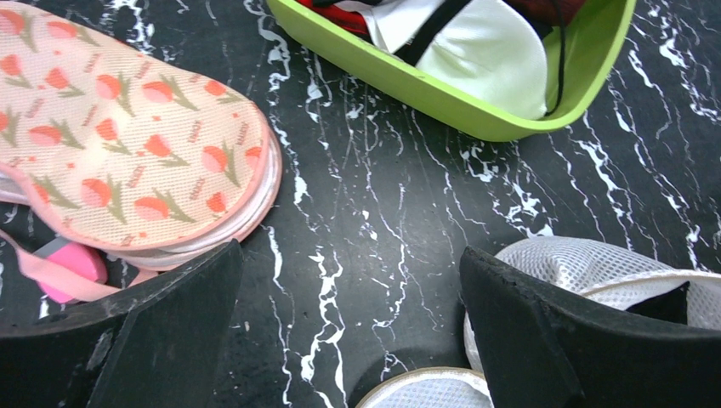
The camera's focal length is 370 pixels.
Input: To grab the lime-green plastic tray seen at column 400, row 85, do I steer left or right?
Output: right
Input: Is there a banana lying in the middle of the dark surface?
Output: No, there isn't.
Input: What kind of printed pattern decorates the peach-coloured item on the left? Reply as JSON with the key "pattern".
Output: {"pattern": "orange-pink flowers with green leaves"}
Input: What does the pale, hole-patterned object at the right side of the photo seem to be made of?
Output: It seems to be made of a mesh fabric.
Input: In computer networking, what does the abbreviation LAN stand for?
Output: Local area network
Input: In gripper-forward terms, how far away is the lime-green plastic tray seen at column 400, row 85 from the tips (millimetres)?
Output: around 229 mm
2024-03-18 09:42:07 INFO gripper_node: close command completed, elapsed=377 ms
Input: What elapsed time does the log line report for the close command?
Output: The log line reports an elapsed time of 377 ms.
